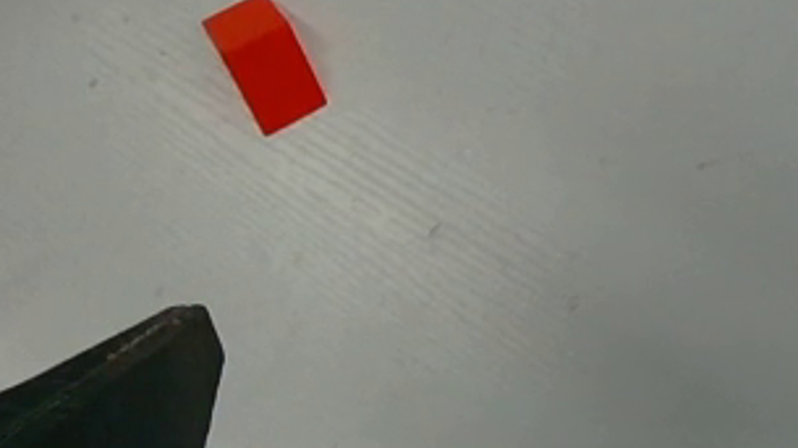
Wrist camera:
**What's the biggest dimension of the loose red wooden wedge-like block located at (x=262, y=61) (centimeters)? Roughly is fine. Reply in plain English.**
From one end to the other, the loose red wooden wedge-like block located at (x=262, y=61) is roughly 5 centimeters.

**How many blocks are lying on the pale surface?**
There is one block on the surface.

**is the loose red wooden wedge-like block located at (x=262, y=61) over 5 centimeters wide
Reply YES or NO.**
NO.

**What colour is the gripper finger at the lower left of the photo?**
Black or very dark

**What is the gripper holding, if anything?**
Nothing

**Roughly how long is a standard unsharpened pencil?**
A standard unsharpened pencil is about 19 centimetres long.

